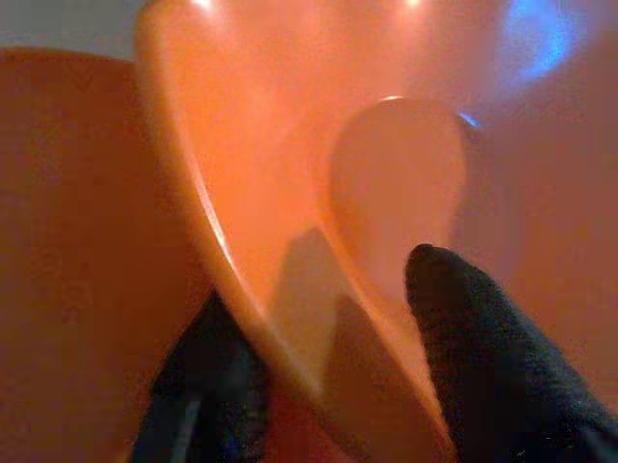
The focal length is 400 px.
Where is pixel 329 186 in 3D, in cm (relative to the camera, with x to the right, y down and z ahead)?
(0.5, -1.4, 12.0)

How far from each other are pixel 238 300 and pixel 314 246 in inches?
1.38

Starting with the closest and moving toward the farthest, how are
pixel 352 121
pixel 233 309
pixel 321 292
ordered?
pixel 233 309
pixel 321 292
pixel 352 121

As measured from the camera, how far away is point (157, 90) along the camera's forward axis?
6.2 centimetres

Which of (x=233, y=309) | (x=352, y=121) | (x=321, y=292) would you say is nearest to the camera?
(x=233, y=309)

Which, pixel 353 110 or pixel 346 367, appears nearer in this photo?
pixel 346 367

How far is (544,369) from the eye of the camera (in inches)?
2.22

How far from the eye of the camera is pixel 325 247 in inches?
3.83

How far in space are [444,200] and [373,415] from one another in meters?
0.094

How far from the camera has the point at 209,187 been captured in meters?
0.061

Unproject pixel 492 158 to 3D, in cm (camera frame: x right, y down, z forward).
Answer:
(7.2, -3.0, 15.5)

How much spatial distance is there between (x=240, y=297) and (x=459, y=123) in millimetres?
125

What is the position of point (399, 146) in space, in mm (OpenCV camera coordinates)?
(30, -31, 137)

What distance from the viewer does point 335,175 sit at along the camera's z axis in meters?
0.123

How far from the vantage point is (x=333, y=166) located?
12.3 centimetres

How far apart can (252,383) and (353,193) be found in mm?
77

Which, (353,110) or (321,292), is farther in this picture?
(353,110)

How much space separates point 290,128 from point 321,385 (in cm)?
6.7

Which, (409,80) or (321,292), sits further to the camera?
(409,80)

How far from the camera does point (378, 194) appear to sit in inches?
5.08

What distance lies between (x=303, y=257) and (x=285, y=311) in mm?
20

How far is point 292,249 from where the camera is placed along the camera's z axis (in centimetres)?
8.0

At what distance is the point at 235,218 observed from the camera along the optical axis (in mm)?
65
